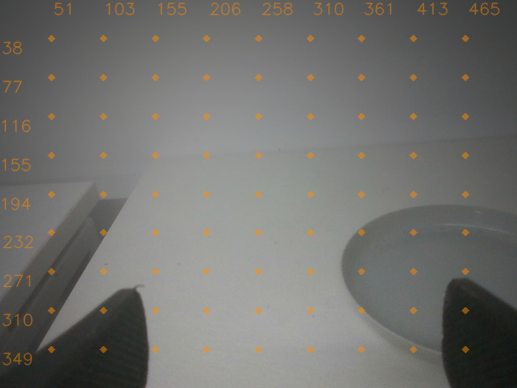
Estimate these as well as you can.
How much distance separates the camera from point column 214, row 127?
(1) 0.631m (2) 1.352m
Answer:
1
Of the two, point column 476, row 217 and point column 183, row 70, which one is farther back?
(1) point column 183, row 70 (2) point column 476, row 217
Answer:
1
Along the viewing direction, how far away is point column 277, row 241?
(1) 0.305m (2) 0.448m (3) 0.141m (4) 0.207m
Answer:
2
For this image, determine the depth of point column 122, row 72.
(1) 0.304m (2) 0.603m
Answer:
2
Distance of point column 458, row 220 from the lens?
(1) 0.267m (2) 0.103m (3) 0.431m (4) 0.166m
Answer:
3
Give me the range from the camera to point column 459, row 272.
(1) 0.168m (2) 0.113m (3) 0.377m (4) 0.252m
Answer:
3
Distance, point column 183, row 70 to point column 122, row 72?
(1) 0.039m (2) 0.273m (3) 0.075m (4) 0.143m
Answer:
3
